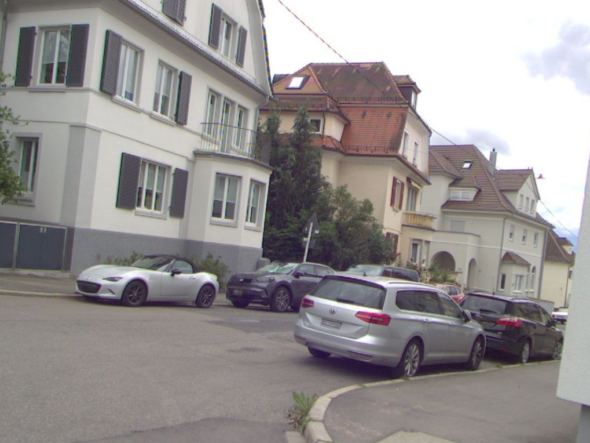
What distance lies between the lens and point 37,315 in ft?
32.4

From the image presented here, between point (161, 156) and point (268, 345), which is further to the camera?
point (161, 156)

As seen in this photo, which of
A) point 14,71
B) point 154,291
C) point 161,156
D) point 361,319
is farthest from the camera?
point 161,156

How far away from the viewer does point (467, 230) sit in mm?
52438

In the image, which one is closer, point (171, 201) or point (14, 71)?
point (14, 71)

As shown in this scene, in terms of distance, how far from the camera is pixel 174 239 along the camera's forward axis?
2123 cm

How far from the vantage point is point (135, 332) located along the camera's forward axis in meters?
9.35

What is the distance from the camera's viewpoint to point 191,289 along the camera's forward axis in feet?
47.3

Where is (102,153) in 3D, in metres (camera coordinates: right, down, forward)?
(-5.86, -2.00, 17.78)

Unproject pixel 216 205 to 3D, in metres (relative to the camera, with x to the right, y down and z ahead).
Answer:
(-3.57, -0.68, 26.30)

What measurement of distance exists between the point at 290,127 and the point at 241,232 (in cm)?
1407

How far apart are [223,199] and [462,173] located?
1565 inches

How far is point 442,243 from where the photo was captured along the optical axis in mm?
51111

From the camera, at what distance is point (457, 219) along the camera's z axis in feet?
174

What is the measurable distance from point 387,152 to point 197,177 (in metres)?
15.0

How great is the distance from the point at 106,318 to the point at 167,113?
11.9m

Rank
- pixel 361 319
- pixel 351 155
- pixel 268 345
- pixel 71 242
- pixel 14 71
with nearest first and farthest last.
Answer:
pixel 361 319
pixel 268 345
pixel 71 242
pixel 14 71
pixel 351 155

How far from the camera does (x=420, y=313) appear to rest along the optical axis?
8721 millimetres

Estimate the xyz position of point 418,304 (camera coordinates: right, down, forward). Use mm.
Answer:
(1946, 1253, 8885)

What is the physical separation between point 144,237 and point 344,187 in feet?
56.9

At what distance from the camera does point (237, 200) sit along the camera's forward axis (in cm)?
2245

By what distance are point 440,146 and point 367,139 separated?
96.1 ft

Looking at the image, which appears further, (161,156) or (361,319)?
(161,156)
